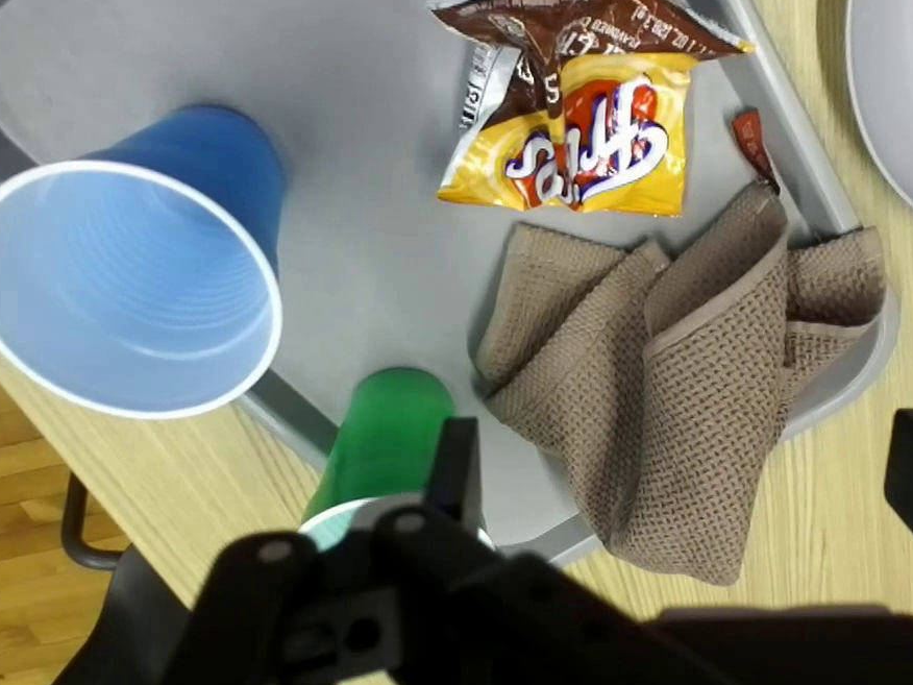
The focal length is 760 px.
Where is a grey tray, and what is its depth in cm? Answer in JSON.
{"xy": [41, 72], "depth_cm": 31.0}
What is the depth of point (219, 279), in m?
0.322
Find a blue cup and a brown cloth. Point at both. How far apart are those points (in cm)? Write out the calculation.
Blue cup: pixel (120, 242), depth ≈ 30.0 cm
Brown cloth: pixel (647, 359), depth ≈ 35.3 cm
Offset across the image ≈ 22.0 cm
Depth offset = 35.3 - 30.0 = 5.3 cm
Total distance = sqrt(offset across the image^2 + depth offset^2) = sqrt(22.0^2 + 5.3^2) = 22.6 cm
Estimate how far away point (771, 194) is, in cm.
36.0
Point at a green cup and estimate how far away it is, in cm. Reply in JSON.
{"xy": [379, 463], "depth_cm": 32.0}
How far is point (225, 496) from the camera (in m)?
0.441
